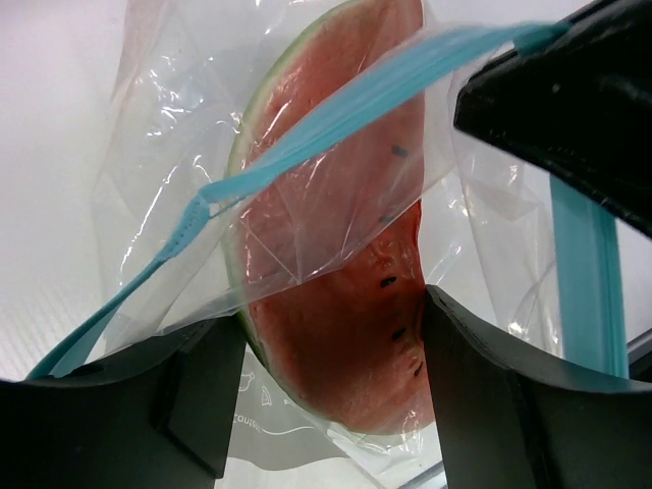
Estimate how far the red watermelon slice at (335,204) lies from the spot at (465,305) in the physical scene.
Roughly 0.164 metres.

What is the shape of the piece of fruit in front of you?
Roughly a half circle

Estimate depth: the spot at (279,219).
Roughly 0.108 metres.

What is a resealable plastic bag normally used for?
It is used to store food or small items and keep them sealed.

How far into the scene is the red watermelon slice at (335,204), counting from the camera?
Roughly 0.112 metres.

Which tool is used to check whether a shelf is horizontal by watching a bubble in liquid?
A spirit level

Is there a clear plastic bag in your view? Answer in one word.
Yes

Need to know the nearer one: the spot at (465,305) or the spot at (607,92).
The spot at (607,92).

